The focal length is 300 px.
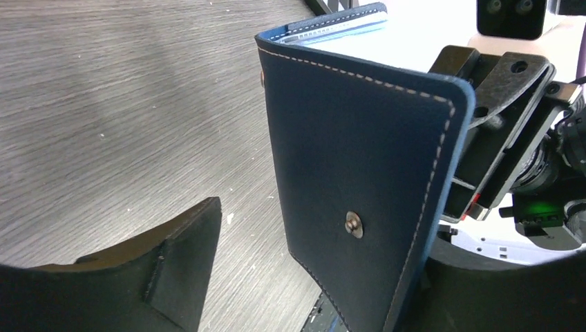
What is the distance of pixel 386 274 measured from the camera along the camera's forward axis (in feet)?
0.297

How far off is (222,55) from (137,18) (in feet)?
0.273

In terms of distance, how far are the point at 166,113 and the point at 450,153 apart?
8.63 inches

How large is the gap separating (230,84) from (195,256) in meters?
0.216

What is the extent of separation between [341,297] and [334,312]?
14.32 inches

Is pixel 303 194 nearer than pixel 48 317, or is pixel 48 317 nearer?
pixel 48 317

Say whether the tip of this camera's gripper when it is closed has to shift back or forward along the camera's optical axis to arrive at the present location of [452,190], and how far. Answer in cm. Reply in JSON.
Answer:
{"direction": "forward", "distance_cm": 2.9}

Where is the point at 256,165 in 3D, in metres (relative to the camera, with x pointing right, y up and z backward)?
(-0.039, 0.001, -0.320)

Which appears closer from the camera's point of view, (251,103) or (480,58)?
(480,58)

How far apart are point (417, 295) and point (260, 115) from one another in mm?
276

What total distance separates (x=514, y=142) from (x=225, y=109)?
22.8cm

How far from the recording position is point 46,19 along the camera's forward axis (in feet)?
0.563

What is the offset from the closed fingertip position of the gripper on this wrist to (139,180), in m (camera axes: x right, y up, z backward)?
(-0.107, 0.008, -0.063)

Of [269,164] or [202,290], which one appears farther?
[269,164]

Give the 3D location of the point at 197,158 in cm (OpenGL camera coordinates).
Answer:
(-8.2, 0.7, -25.6)

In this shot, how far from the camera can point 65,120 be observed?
17.6 centimetres

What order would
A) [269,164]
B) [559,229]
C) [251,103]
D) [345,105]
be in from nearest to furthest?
[345,105], [559,229], [251,103], [269,164]

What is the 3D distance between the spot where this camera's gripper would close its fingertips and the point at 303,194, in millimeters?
30

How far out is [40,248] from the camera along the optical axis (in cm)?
16.4

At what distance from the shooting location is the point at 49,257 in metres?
0.167

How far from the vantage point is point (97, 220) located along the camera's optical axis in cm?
18.9

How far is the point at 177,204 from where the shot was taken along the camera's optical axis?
238 millimetres

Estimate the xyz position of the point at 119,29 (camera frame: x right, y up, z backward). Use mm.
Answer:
(-121, 96, -206)

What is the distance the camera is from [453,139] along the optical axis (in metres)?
0.061

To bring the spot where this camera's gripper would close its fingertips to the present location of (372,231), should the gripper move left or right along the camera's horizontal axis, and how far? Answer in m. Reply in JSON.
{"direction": "right", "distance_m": 0.028}

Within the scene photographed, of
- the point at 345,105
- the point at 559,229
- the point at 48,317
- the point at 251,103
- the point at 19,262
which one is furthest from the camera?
the point at 251,103

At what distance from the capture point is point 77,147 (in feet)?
0.594
